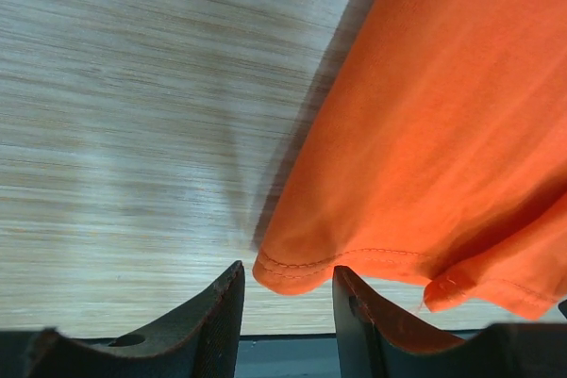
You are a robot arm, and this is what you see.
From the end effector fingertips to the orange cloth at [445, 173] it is 7.1 cm.
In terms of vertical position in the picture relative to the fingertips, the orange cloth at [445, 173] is further up.
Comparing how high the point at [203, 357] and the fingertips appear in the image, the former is lower.
